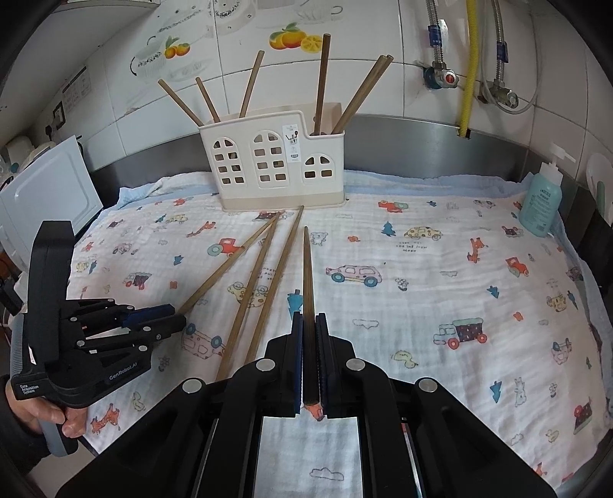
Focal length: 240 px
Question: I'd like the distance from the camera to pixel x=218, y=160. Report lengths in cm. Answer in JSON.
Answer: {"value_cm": 29.3}

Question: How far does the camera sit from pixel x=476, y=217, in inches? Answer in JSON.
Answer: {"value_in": 11.3}

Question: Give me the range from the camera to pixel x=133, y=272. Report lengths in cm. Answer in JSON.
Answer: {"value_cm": 26.6}

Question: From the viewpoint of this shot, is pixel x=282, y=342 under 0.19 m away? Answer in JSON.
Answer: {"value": true}

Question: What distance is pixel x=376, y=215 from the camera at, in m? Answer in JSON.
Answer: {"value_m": 0.309}

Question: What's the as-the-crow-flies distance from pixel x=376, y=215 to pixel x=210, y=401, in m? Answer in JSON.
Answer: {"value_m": 0.298}

